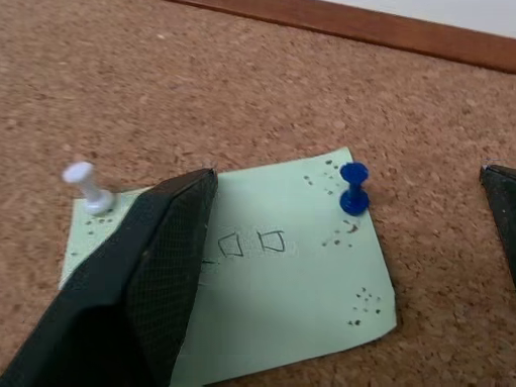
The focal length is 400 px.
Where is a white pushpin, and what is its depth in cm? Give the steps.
Position in the image: (88, 185)
Edges: (71, 163), (108, 212)
Size in pixels = √((108 - 71)² + (212 - 163)²) = 61 px
Real size ≈ 1.5 cm
Distance = focal length · real size / size in pixels = 400 · 1.5 / 61 = 9.8 cm
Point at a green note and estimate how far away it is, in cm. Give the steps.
Position in the image: (286, 276)
Edges: (239, 170), (288, 364)
Size in pixels = √((288 - 239)² + (364 - 170)²) = 200 px
Real size ≈ 5.0 cm
Distance = focal length · real size / size in pixels = 400 · 5.0 / 200 = 10.0 cm
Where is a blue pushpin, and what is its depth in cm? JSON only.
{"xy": [353, 187], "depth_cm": 9.6}
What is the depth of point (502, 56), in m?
0.138
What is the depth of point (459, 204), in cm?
10.4
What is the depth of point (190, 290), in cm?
8.5
